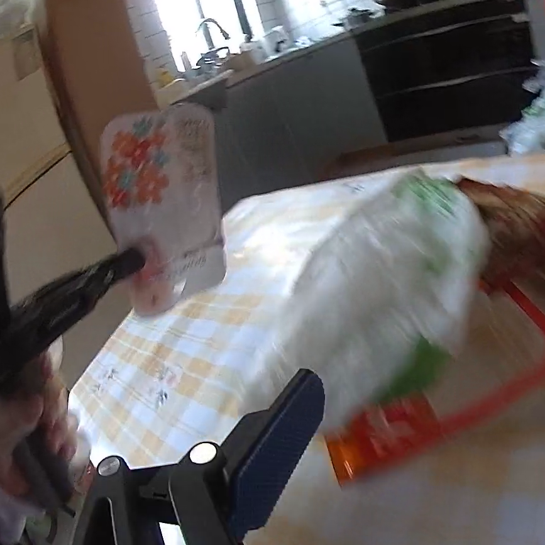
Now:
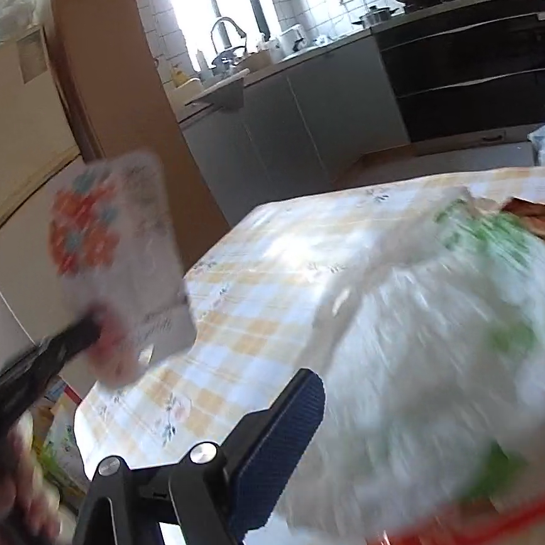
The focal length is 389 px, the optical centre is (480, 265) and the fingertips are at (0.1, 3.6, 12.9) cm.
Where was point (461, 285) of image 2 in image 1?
[406, 232]
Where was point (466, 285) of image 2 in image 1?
[410, 232]
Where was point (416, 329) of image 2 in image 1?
[369, 257]
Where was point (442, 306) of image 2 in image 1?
[391, 246]
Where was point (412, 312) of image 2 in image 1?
[368, 253]
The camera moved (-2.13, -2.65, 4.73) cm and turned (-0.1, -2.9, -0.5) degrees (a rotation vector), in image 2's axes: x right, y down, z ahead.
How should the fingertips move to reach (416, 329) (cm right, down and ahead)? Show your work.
In image 1: (369, 257)
Lens distortion: small
Corrected for the turn = (369, 257) rotated by (0.1, 2.9, 0.5) degrees = (390, 256)
Parallax in y = 256 - 329 = -73 px
Pixels from centre = 256 - 265 = -9 px
Depth = (focal length * move down - pixels from centre * move ahead) / parallax = (389 * (-2.65) - (-9) * 4.73) / (-73) = (-1030.85 - (-42.57)) / (-73) = -988.28 / (-73) = 13.5 cm
Right of the camera = (x - centre x) * depth / focal length = (416 - 480) * 13.5 / 389 = -2.2 cm
Down from the camera = (y - centre y) * depth / focal length = (329 - 265) * 13.5 / 389 = 2.2 cm
Offset = (right, down, depth) - fingertips = (-2.2, 2.2, 13.5) - (0.1, 3.6, 12.9) = (-2.3, -1.4, 0.6) cm
Between the fingers? maybe
